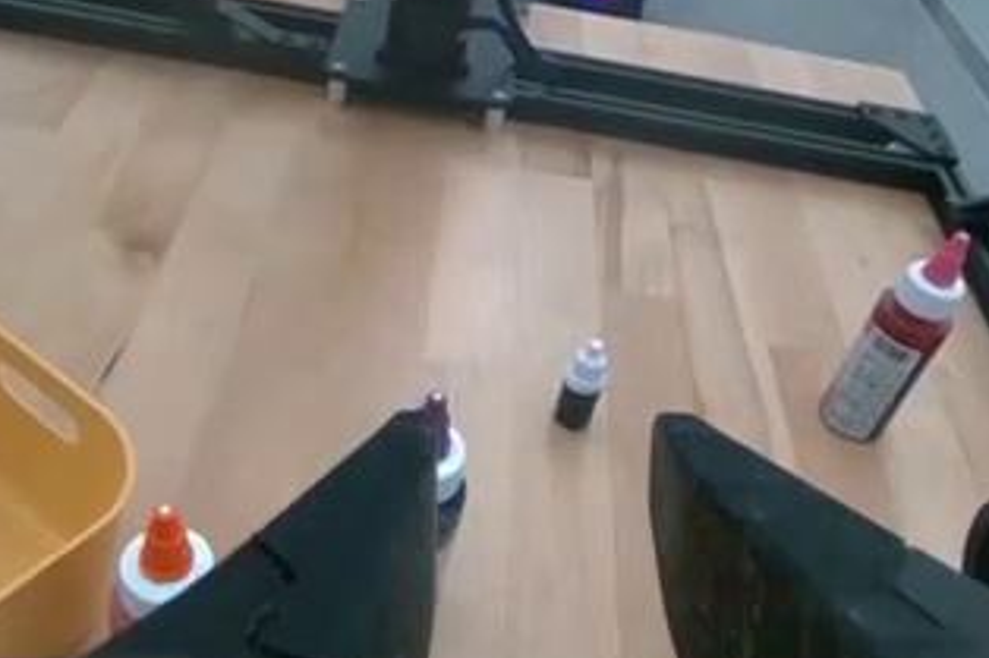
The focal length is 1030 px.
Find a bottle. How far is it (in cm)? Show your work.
Pixel: (914, 313)
Opposite edges: (841, 436), (963, 234)
Apparent span = sqrt((963 - 841)**2 + (436 - 234)**2) = 236 px
True span ~ 11.7 cm
Distance = focal length * true span / apparent span = 1030 * 11.7 / 236 = 51.1 cm
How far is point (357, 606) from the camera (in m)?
0.067
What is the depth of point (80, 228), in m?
0.551
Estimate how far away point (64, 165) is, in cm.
58.9
